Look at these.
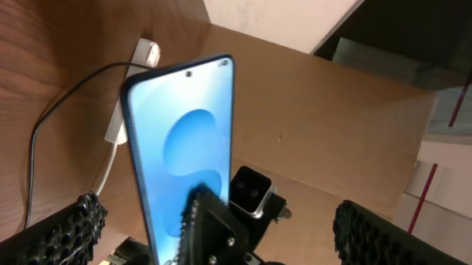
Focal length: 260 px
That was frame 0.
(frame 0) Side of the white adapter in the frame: left.
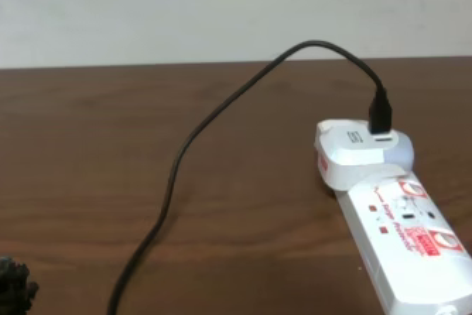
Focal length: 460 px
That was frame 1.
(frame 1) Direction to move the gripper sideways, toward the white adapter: right.
